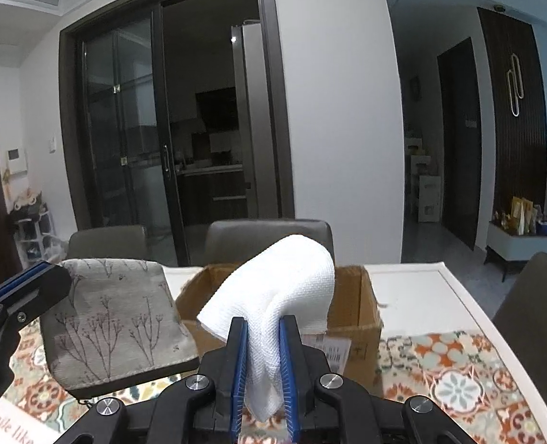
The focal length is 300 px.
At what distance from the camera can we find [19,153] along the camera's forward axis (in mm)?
1661

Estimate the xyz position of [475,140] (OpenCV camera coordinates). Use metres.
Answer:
(1.933, -0.827, 2.283)

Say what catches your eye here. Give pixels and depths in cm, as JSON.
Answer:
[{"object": "folded white cloth", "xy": [282, 289], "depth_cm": 12.8}, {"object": "open cardboard box", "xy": [356, 301], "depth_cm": 39.5}, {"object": "patterned tile runner", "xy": [449, 377], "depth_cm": 32.8}]

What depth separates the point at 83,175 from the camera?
1788 mm

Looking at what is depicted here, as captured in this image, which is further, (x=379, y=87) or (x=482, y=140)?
(x=482, y=140)

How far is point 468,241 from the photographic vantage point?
8.465ft

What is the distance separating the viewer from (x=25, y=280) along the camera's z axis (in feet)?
0.359

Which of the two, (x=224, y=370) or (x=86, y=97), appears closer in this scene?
(x=224, y=370)

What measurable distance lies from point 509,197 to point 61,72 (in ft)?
11.874

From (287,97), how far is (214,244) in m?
0.917

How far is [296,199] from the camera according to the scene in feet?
5.016

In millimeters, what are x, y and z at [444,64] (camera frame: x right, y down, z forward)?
(1937, -1830, 2604)

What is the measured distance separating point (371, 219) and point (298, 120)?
0.630 meters

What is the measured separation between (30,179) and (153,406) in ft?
8.462

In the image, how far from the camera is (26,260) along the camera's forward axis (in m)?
1.704

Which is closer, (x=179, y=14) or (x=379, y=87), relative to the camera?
(x=379, y=87)

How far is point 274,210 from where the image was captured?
1.670m

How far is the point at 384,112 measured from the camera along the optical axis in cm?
133.3
